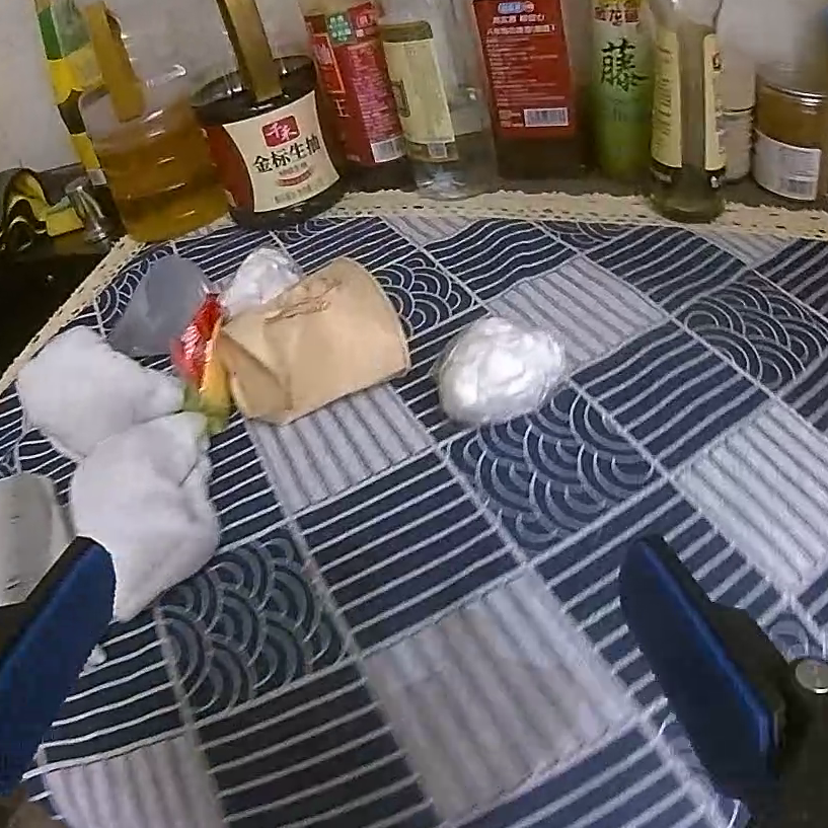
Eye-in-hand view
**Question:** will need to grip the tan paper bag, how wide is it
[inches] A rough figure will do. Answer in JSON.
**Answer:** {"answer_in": 2}

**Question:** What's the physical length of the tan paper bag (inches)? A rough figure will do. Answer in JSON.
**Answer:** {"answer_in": 3}

